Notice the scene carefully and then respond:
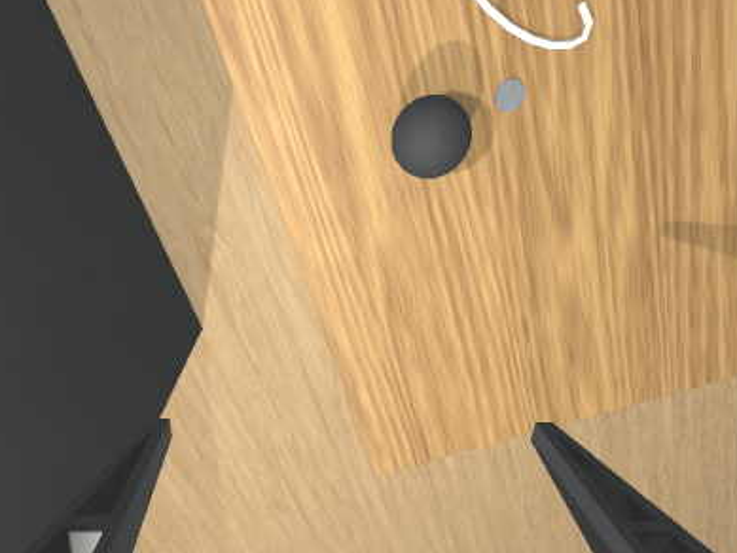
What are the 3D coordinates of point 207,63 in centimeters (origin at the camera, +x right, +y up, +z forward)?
(-32.3, 41.1, 96.7)

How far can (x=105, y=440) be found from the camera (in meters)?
0.593

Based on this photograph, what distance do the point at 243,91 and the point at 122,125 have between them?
2.465ft

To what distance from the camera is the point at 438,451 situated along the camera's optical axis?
0.492m

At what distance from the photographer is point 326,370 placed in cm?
120.0

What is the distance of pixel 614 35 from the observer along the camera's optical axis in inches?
15.61

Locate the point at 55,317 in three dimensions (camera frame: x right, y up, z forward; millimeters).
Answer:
(-411, -55, 585)

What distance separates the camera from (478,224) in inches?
16.74

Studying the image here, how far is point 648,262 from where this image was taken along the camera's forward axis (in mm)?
456

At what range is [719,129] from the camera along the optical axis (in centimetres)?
42.8

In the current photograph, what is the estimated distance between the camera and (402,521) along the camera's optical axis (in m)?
1.380
